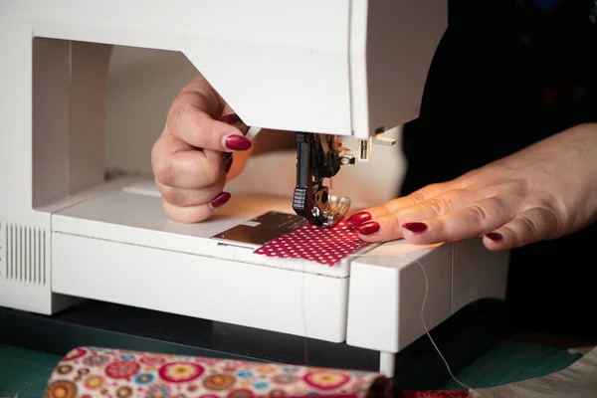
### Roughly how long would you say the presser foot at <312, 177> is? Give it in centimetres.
5.2

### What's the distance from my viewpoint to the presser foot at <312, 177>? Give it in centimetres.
86.5

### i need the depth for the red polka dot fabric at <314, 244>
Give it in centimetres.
86.5

